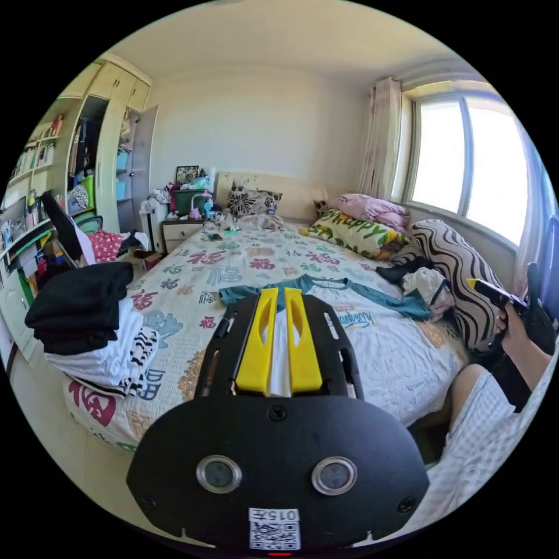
depth from camera for the point at (150, 195) Answer: 1323 mm
depth from camera for the point at (219, 167) Answer: 1661 mm
depth from camera for the point at (392, 243) Answer: 1079 mm
